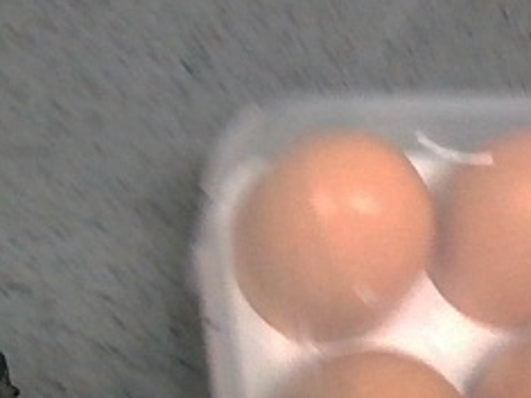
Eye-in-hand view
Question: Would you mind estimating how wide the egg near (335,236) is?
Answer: 37 millimeters.

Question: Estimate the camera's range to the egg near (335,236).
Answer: 174 millimeters.

